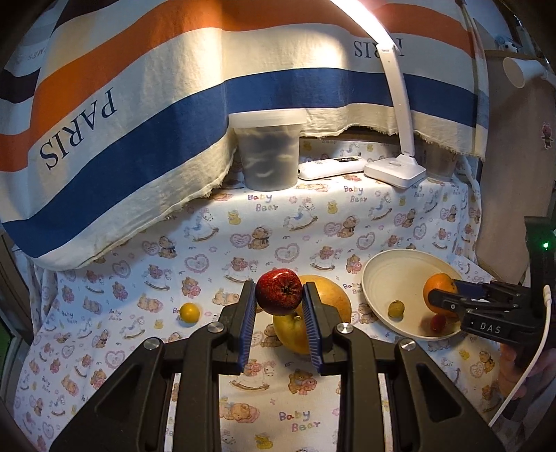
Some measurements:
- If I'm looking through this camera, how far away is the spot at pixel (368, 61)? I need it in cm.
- 27.0 cm
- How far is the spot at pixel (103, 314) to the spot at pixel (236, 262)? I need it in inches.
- 10.3 in
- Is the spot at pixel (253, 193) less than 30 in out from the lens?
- yep
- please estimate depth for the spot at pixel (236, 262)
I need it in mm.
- 303 mm
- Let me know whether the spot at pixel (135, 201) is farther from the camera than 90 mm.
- yep
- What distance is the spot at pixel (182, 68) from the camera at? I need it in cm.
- 15.3 cm
